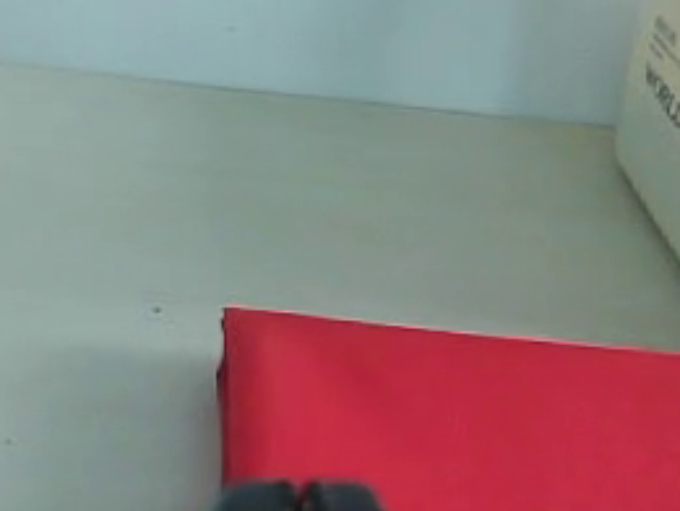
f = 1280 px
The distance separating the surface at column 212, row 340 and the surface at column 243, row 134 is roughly 18 centimetres.
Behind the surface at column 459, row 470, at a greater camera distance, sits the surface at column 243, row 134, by 22 centimetres.
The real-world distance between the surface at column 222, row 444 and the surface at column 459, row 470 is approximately 8 centimetres.
